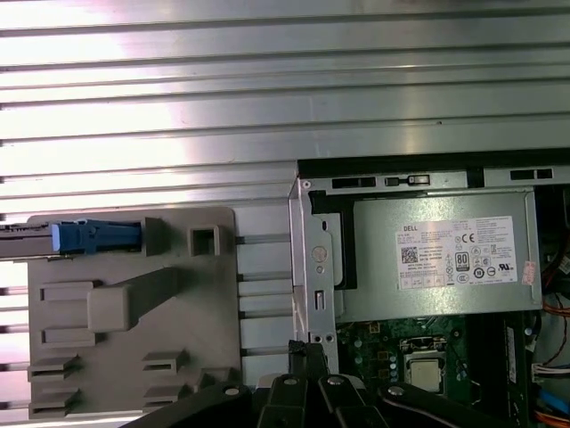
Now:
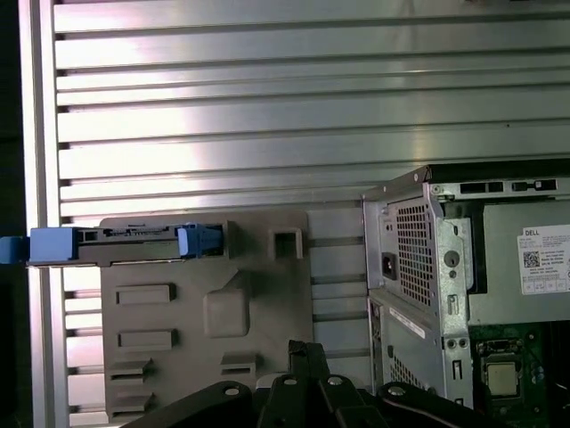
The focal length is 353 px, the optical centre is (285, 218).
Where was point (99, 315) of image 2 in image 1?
[26, 311]
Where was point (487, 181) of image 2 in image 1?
[359, 176]
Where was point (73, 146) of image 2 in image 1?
[5, 144]
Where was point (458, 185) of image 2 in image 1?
[329, 180]
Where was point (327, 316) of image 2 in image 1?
[255, 313]
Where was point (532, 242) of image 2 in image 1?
[410, 238]
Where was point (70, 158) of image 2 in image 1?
[3, 155]
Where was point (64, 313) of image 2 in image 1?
out of view
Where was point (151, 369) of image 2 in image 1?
[77, 365]
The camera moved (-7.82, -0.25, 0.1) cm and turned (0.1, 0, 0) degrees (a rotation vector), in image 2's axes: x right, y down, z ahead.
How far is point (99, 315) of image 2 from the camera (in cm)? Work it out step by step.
Same point in image 1: (26, 311)
Lens distortion: small
Corrected for the turn = (26, 311) rotated by (-0.1, 0, 0) degrees = (26, 312)
Shift in x = 26 - 99 = -73 px
Pixels from centre = 26 - 285 = -259 px
Depth = (focal length * move right - pixels from centre * move ahead) / shift = (353 * (-7.82) - (-259) * 0.1) / (-73) = (-2760.46 - (-25.9)) / (-73) = -2734.56 / (-73) = 37.5 cm
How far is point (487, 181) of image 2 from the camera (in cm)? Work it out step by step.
Same point in image 1: (359, 176)
Lens distortion: small
Corrected for the turn = (359, 176) rotated by (-0.1, 0, 0) degrees = (359, 177)
Shift in x = 359 - 487 = -128 px
Pixels from centre = 359 - 285 = 74 px
Depth = (focal length * move right - pixels from centre * move ahead) / shift = (353 * (-7.82) - 74 * 0.1) / (-128) = (-2760.46 - 7.4) / (-128) = -2767.86 / (-128) = 21.6 cm
